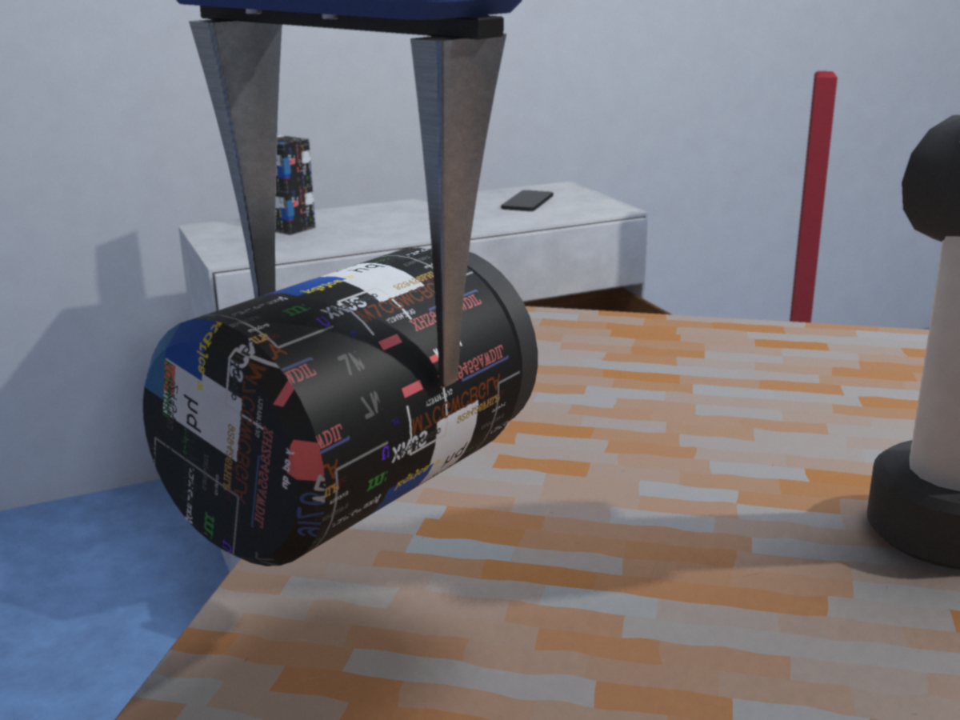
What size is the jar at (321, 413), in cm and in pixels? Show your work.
Physical size ≈ 15.0 cm
Endpoints: (156, 468), (536, 342)
Size in the image = sqrt((536 - 156)^2 + (468 - 342)^2) = 400 px
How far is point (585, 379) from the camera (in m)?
0.72
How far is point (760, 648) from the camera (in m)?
0.45
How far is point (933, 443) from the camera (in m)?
0.51
